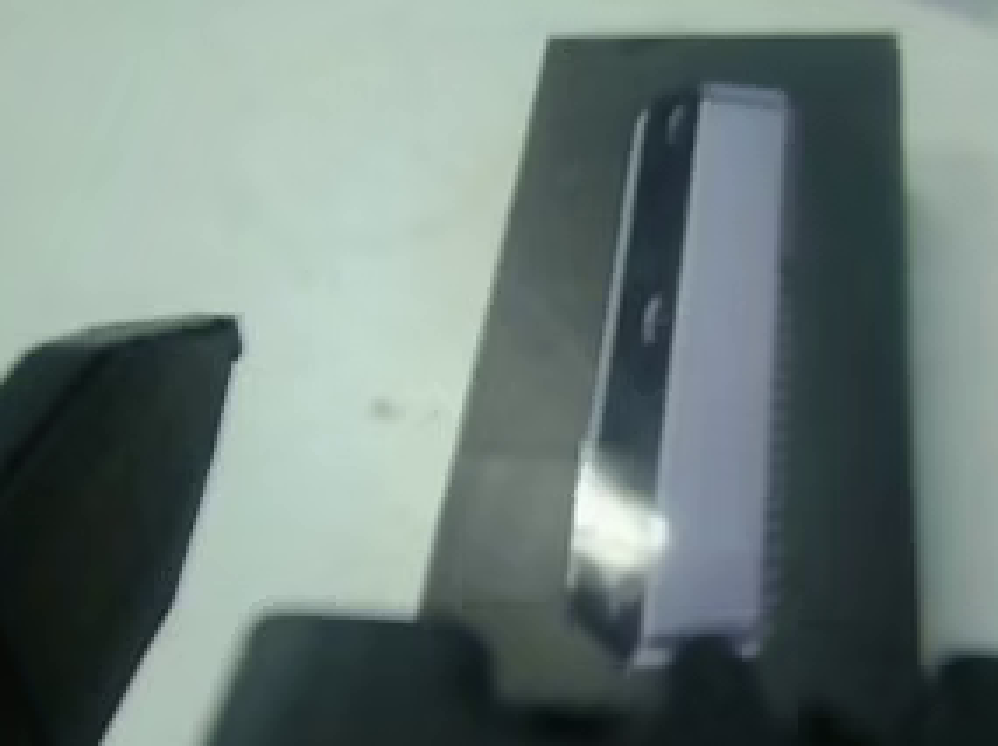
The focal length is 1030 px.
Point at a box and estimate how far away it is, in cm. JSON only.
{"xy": [681, 460], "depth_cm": 12.5}
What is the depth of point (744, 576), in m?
0.117
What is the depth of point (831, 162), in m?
0.149
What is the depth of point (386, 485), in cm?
15.8
